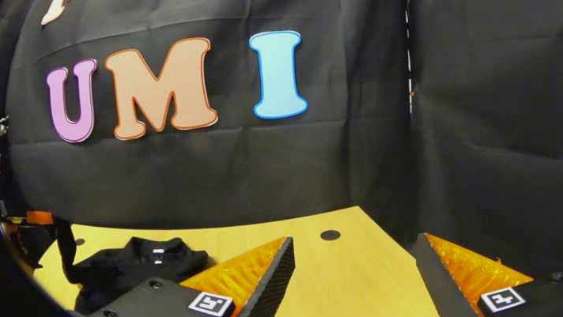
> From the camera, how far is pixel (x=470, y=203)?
65.4 centimeters
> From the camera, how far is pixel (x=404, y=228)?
92.3 centimeters
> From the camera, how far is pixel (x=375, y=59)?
75.3 centimeters
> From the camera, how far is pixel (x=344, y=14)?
71.3 centimeters
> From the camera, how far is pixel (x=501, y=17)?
39.8 centimeters
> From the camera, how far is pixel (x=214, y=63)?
70.7 centimeters
